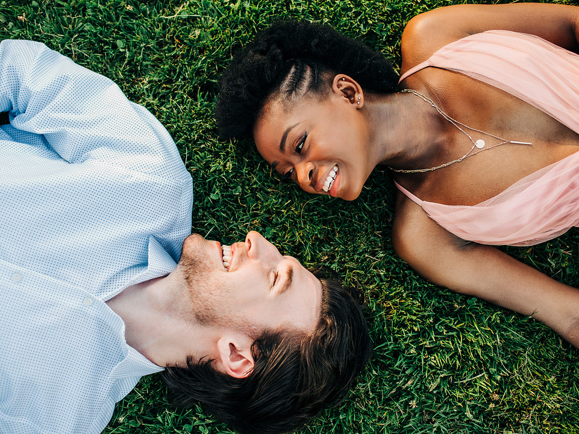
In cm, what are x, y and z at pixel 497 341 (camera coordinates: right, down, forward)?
(171, 102, 341)

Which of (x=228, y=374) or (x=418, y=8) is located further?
(x=418, y=8)

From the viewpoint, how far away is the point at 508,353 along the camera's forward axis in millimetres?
3417

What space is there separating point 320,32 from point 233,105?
0.86m

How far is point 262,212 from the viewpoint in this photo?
11.3ft

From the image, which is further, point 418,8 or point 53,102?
point 418,8

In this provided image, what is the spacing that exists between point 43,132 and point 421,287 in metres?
3.13

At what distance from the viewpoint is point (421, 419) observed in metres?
3.39

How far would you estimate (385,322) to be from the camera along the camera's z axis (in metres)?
3.44

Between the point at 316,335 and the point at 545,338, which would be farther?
the point at 545,338

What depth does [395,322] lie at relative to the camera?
3.44m

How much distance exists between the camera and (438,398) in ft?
11.2

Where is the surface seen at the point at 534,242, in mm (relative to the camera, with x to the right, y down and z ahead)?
(1906, 197, 3244)

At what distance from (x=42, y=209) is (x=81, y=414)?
1313 mm

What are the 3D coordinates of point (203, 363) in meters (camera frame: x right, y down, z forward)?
(-0.57, 0.97, 2.67)

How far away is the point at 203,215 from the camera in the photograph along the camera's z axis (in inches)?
134

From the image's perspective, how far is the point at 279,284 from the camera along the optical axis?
2.52 metres

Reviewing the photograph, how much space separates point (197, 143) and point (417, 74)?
1.84 metres

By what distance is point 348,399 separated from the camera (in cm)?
336

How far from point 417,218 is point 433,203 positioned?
0.17 meters

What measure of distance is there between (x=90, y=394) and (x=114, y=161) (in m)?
1.51
